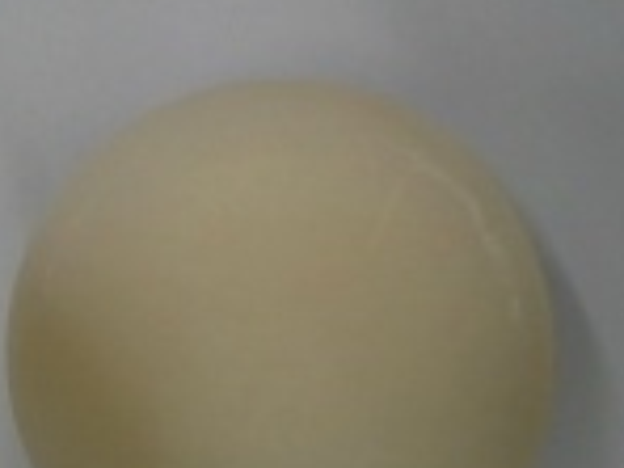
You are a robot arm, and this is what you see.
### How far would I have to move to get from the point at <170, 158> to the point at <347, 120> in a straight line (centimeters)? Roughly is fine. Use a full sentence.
The distance separating the point at <170, 158> and the point at <347, 120> is roughly 2cm.

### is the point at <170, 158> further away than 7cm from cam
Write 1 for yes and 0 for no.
1

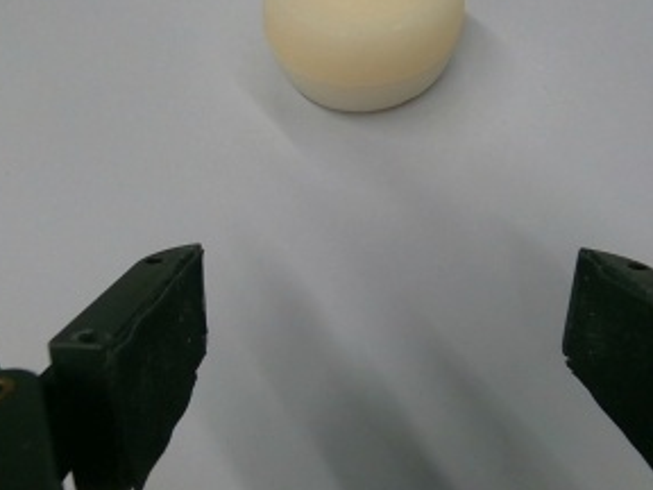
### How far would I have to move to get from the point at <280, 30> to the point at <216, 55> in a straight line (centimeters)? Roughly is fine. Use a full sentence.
The distance separating the point at <280, 30> and the point at <216, 55> is roughly 4cm.

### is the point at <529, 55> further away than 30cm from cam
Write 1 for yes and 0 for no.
0

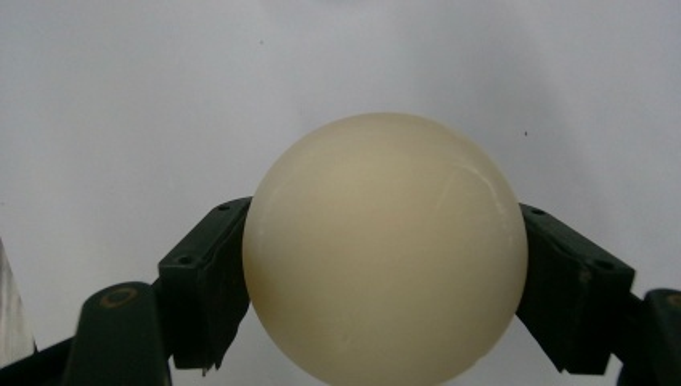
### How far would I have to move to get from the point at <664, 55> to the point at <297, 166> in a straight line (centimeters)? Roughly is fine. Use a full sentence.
The distance separating the point at <664, 55> and the point at <297, 166> is roughly 20cm.

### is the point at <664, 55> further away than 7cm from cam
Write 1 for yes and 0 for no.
1

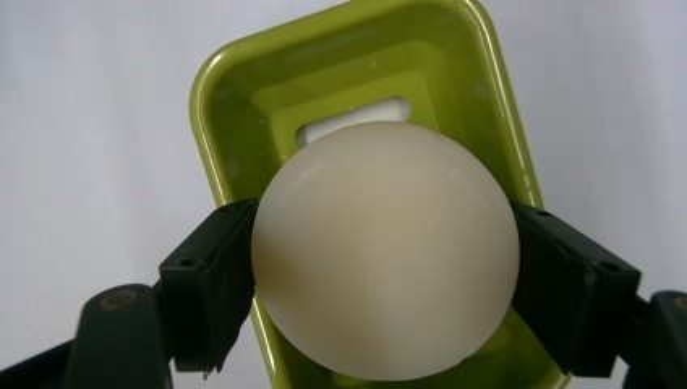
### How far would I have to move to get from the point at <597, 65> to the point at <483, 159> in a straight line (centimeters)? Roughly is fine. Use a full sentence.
The distance separating the point at <597, 65> and the point at <483, 159> is roughly 6cm.

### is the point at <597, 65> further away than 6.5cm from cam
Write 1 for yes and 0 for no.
1

